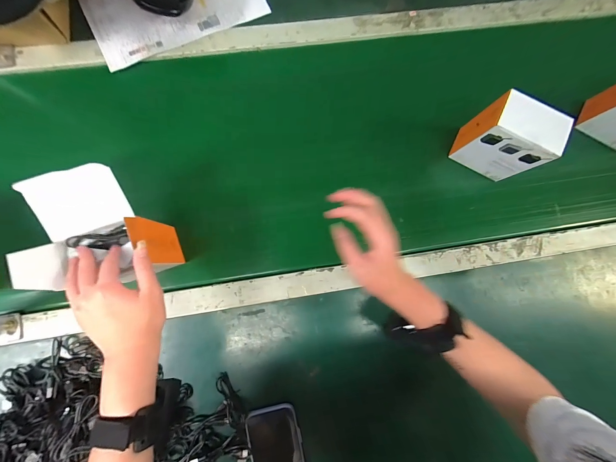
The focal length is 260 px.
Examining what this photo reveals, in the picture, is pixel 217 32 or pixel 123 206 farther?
pixel 217 32

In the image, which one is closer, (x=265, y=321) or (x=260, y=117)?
(x=265, y=321)

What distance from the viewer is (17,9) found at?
29.2 centimetres

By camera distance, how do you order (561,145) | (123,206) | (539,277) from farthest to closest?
(539,277)
(561,145)
(123,206)

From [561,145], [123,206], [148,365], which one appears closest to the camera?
[148,365]

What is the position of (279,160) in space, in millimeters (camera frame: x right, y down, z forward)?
(-64, -156, 577)

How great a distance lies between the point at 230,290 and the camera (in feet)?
1.35

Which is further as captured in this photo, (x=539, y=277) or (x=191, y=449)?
(x=539, y=277)

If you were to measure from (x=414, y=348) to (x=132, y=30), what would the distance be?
738mm

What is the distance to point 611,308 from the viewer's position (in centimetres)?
45.0

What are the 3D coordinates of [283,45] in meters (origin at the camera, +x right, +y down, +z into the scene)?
(-0.044, -0.330, 0.464)

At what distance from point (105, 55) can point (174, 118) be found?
13.0 cm

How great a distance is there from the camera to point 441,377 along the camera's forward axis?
1.436 feet

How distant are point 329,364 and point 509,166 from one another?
468mm

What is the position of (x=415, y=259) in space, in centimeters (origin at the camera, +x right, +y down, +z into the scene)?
(17.8, 4.7, 43.1)

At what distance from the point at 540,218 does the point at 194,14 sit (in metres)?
0.71

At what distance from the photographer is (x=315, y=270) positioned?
0.42 metres

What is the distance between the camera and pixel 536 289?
17.35 inches

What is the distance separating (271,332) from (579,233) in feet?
1.86

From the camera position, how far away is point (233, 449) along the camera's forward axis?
37.4 cm

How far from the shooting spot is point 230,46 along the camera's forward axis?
1.494ft

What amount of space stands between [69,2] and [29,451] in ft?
2.21

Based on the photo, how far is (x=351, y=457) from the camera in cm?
44.2
